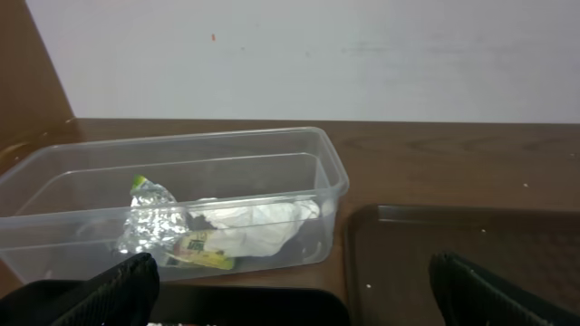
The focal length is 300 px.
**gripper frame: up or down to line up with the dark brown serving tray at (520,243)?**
It's down.

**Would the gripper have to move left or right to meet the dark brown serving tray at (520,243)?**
The dark brown serving tray at (520,243)? right.

